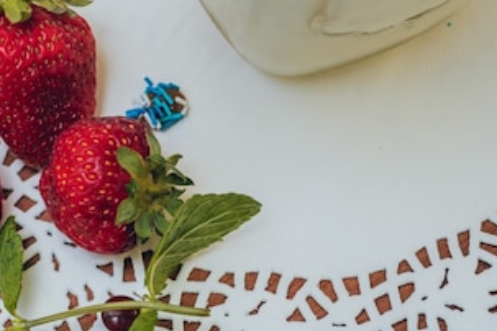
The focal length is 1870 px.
- Let's figure out how wide the blue sprinkle decoration at (161, 105) is.
- 1.8cm
